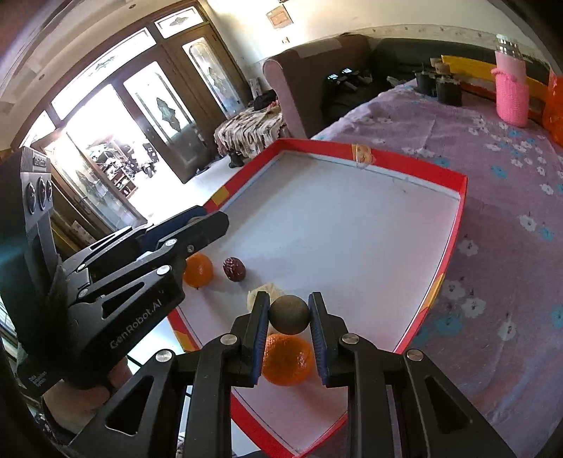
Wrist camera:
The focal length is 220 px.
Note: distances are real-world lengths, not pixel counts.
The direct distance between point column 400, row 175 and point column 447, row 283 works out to twelve centimetres.
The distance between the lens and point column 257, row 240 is twenty-two centimetres.
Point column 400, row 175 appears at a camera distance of twenty centimetres.
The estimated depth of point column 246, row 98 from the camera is two hundred seventy-three centimetres.
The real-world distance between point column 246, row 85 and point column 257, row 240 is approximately three hundred forty-five centimetres.
